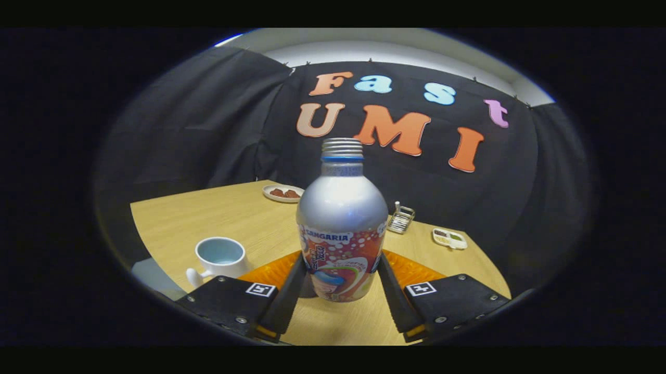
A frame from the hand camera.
From where the camera is, is the point at 310,77 the more distant one compared to the point at 378,214? Answer in JSON.
Answer: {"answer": true}
Estimate depth: the point at 409,174. Report lengths in inches. Answer in JSON.
Answer: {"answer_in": 30.4}
What's the distance from my viewpoint to the point at 465,249? Report lengths in inches. Answer in JSON.
Answer: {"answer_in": 18.8}
